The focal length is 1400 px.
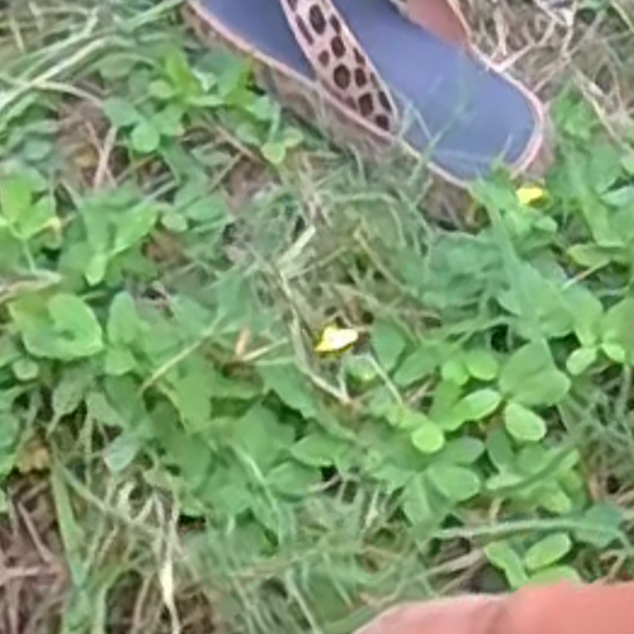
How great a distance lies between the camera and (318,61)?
0.680 m

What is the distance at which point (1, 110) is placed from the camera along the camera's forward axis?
68.6cm

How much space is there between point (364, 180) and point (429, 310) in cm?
8.7

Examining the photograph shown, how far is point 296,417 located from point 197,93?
0.584ft

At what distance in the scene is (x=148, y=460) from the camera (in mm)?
595

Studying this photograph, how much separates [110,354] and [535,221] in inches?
7.88

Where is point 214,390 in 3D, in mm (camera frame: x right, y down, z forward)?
(-43, 31, 600)

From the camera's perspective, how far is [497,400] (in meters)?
0.607

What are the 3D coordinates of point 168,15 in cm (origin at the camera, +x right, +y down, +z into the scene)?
(-7.4, -15.1, 70.5)

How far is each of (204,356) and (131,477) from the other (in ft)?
0.190

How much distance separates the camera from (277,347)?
0.593 metres

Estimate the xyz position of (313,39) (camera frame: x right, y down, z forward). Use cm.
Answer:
(-0.2, -13.4, 67.8)

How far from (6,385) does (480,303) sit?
21.1 centimetres

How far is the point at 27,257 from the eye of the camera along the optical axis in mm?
647

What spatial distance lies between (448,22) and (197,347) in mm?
229

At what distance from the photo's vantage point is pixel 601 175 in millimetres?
666

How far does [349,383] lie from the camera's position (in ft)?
2.064

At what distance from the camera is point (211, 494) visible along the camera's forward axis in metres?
0.584
